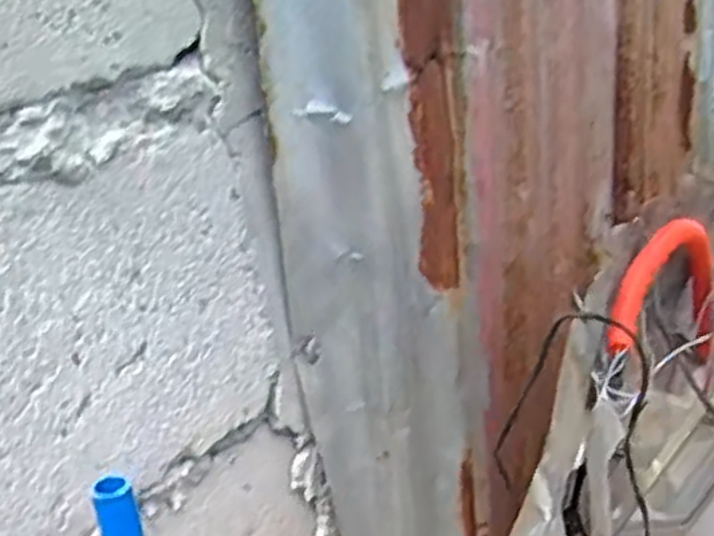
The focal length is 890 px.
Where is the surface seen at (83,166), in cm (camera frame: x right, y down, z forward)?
(-14.5, -5.4, 47.9)

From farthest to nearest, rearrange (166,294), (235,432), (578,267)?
1. (578,267)
2. (235,432)
3. (166,294)

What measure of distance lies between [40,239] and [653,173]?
0.764 meters

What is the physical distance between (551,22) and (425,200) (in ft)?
0.779

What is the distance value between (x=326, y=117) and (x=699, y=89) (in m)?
0.659

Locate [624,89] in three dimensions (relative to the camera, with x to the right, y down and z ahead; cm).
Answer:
(28.6, -19.1, 93.3)

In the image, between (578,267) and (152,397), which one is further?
(578,267)

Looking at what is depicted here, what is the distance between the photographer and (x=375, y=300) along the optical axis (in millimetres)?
646

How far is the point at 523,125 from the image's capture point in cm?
78.1

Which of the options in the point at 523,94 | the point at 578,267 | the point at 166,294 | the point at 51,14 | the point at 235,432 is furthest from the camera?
the point at 578,267

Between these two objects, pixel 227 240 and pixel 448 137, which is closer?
pixel 227 240

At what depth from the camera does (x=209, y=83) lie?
0.537 metres

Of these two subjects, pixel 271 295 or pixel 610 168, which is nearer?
pixel 271 295

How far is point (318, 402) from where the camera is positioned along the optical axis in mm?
642

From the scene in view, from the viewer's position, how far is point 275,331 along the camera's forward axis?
60.9cm

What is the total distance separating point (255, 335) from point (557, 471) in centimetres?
22.1

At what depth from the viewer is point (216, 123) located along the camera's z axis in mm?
544

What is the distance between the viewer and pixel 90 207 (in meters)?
0.486

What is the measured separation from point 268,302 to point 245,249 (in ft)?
0.138

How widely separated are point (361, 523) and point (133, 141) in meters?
0.344

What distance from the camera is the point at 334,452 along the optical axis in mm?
657

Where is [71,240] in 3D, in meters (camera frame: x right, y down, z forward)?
(-0.152, -0.015, 0.482)

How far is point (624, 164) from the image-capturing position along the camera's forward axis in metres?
0.969
